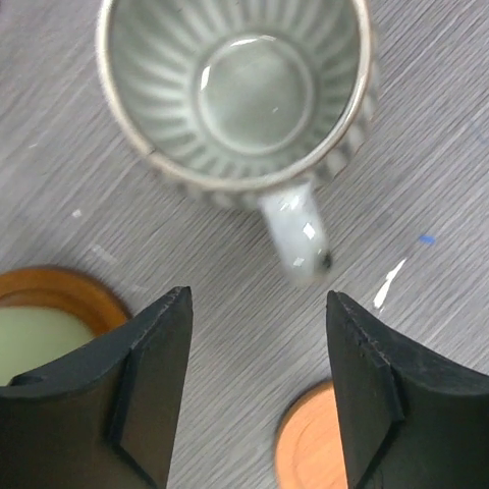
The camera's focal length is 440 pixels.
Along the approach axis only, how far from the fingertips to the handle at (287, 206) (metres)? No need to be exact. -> 0.02 metres.
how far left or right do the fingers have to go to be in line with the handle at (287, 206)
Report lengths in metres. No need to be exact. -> Right 0.01 metres.
